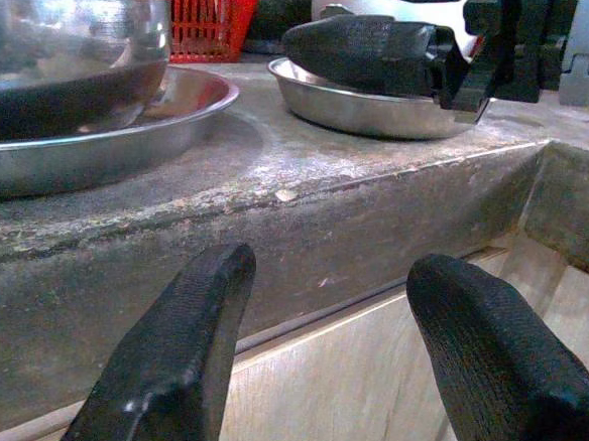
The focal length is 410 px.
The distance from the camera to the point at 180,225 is 15.6 cm.
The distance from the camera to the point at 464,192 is 26.2 cm.
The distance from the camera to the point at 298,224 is 19.0 cm.
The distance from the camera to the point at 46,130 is 14.9 cm.
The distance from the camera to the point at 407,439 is 42.4 cm.
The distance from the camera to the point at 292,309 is 22.0 cm.
